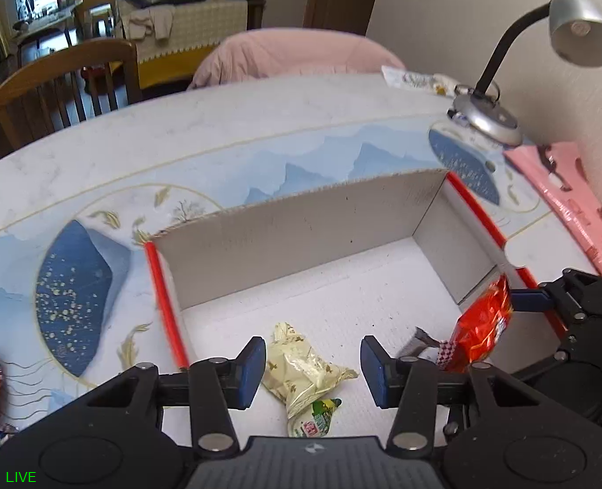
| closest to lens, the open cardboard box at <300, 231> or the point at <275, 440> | The point at <275, 440> |
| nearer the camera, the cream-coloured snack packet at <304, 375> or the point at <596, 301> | The point at <596, 301> |
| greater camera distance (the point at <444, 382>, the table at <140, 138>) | The table at <140, 138> |
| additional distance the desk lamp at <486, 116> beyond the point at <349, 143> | 4.1 inches |
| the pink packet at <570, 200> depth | 19.4 inches |
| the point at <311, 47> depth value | 26.9 inches |
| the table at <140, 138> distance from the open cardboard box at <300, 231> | 12.4 inches |
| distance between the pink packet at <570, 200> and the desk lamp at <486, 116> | 9.7 inches |
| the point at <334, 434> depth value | 9.5 inches |
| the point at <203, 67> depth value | 27.4 inches |
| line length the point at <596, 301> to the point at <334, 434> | 8.8 inches |
